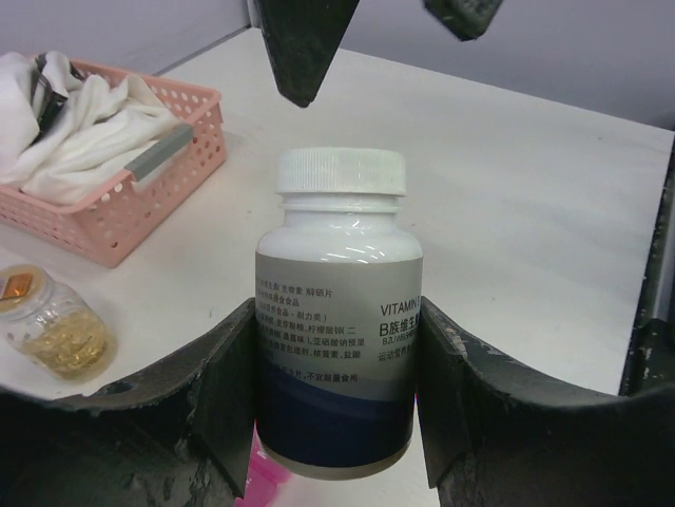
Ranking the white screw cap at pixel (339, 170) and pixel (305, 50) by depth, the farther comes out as pixel (305, 50).
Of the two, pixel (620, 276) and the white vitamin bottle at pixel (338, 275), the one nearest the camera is the white vitamin bottle at pixel (338, 275).
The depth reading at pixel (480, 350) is nine centimetres.
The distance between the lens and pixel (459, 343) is ten centimetres.
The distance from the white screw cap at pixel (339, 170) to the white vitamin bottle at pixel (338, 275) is three centimetres.
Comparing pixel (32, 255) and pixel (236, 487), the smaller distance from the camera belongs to pixel (236, 487).
